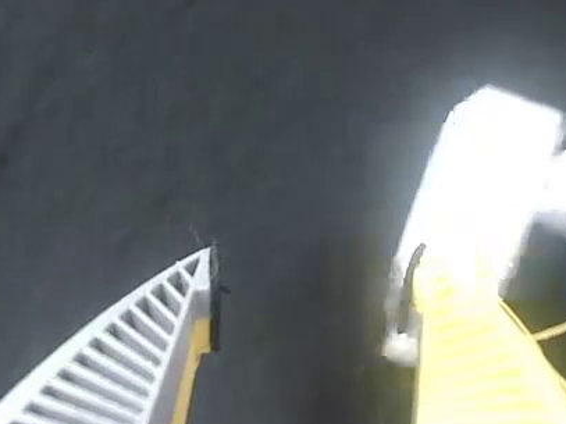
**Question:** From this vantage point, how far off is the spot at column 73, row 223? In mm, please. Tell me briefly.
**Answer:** 174 millimetres or so.

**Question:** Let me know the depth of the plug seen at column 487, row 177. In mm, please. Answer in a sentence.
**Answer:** The camera is 140 millimetres from the plug seen at column 487, row 177.

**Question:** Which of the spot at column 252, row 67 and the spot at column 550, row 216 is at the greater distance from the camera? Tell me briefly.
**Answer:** The farther one is the spot at column 252, row 67.

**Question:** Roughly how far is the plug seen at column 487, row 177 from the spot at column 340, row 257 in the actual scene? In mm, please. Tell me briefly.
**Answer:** Estimated: 42 millimetres.

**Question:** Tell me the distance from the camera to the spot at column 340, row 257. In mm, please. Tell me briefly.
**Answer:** About 162 millimetres from the camera.

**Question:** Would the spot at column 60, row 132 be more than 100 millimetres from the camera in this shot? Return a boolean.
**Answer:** True

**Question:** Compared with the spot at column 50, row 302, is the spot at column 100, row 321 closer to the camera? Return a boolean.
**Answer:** True

